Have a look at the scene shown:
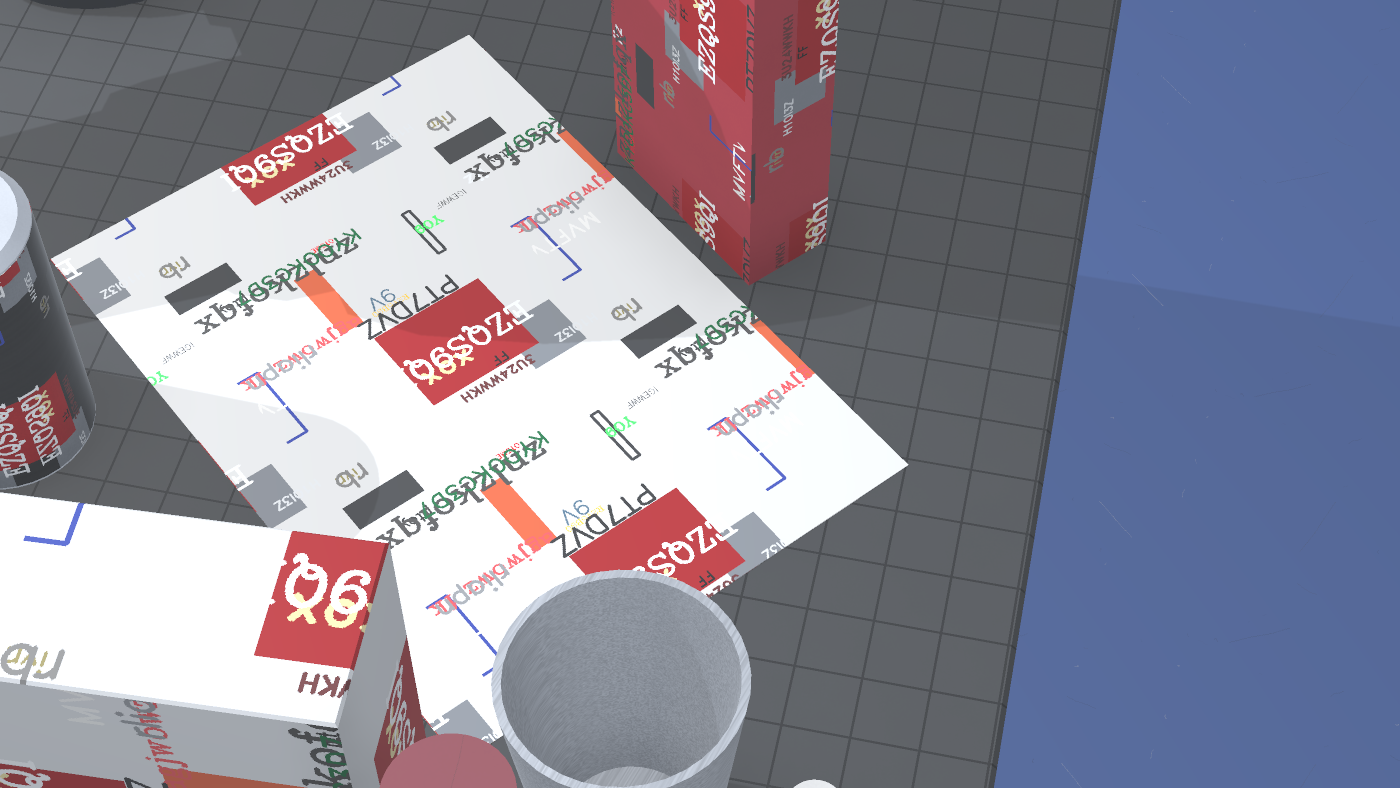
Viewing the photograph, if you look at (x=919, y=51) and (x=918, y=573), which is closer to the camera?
(x=918, y=573)

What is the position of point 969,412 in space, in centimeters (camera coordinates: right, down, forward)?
(10.6, 0.7, 96.9)

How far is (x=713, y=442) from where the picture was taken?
0.960 m

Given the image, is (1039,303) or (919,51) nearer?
(1039,303)

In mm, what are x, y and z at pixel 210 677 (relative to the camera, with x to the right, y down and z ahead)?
(-115, 66, 578)

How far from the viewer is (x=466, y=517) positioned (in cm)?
93.9

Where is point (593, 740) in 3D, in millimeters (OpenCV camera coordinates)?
(-37, 120, 854)

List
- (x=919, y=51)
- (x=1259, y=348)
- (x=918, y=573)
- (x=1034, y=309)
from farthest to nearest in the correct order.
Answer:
(x=1259, y=348), (x=919, y=51), (x=1034, y=309), (x=918, y=573)

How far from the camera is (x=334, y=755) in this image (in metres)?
0.582

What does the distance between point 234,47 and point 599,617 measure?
0.401 m

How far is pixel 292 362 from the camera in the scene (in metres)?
0.984

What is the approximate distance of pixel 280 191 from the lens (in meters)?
1.039

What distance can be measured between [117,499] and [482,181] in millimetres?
209

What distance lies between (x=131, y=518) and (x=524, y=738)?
23.1 centimetres

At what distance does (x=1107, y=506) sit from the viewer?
1.874 meters

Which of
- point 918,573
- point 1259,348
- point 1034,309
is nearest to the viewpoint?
point 918,573

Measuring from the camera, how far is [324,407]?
0.971 metres

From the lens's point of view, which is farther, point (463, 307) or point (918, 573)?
point (463, 307)

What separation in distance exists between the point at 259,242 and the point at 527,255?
0.366ft

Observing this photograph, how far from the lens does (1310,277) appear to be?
2.008 meters

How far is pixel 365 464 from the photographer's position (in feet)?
3.131

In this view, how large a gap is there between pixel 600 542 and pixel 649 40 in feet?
0.653

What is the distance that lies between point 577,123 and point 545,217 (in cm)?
5.5
